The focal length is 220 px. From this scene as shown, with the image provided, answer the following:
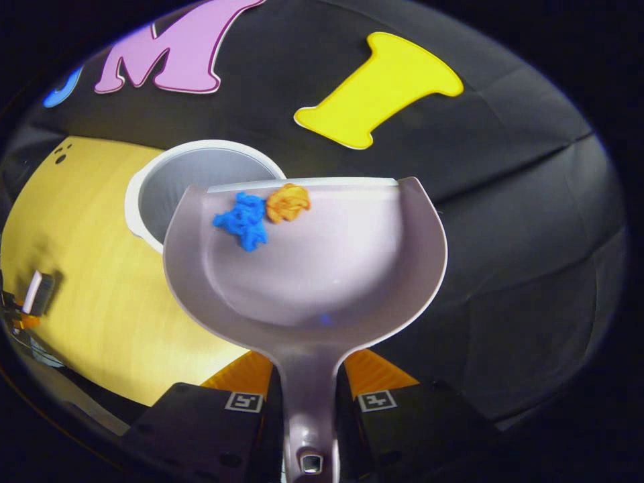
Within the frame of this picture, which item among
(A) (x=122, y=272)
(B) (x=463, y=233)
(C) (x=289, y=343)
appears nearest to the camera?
(C) (x=289, y=343)

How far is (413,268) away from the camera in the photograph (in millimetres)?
165

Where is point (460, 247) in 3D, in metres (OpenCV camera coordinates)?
(0.339, 0.015, 0.447)

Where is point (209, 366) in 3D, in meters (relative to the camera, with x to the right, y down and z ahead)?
(-0.211, 0.273, 0.304)

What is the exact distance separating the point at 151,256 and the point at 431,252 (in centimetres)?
48.9

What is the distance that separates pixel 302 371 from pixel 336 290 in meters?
0.084

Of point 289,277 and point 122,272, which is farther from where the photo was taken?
point 122,272

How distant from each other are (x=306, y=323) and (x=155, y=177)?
0.291m

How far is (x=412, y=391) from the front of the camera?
0.063m

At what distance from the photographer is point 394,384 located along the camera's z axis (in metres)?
0.077

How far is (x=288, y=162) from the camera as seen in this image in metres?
0.449

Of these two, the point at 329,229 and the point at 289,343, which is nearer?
the point at 289,343

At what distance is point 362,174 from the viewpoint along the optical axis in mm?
449

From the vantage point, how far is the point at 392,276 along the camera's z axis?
17.2 cm

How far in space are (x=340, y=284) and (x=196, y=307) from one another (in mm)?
112

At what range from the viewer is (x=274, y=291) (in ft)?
0.544

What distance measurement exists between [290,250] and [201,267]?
80 millimetres

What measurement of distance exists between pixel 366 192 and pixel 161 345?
45.3 centimetres

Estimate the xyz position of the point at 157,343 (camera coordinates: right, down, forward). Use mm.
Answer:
(-314, 222, 278)

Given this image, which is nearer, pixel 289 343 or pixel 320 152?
pixel 289 343

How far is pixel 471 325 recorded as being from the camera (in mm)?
445

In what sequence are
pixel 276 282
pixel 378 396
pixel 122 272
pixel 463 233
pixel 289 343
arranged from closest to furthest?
pixel 378 396, pixel 289 343, pixel 276 282, pixel 122 272, pixel 463 233

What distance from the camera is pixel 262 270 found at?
0.564 feet
